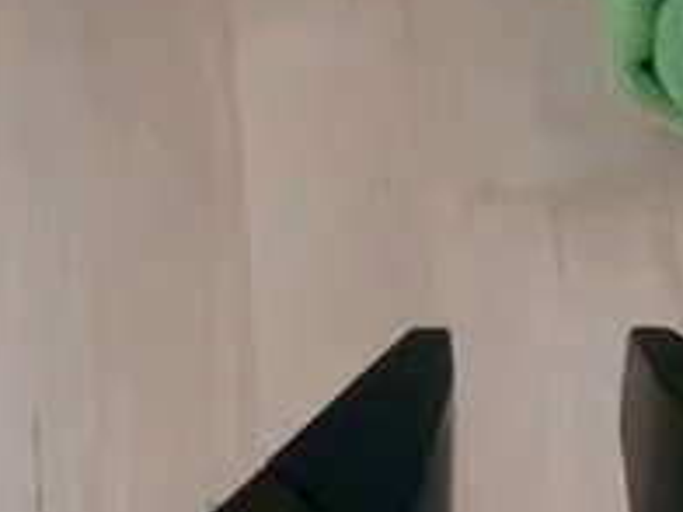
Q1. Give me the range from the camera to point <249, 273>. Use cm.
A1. 26.4 cm

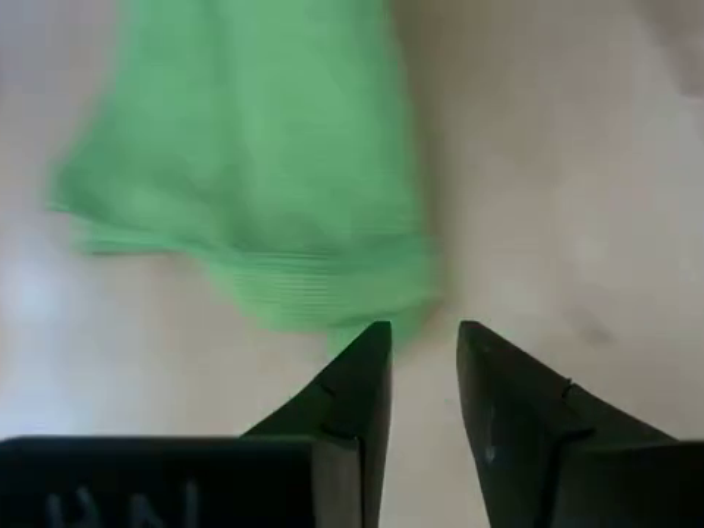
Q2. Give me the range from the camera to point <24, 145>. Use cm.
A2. 30.3 cm

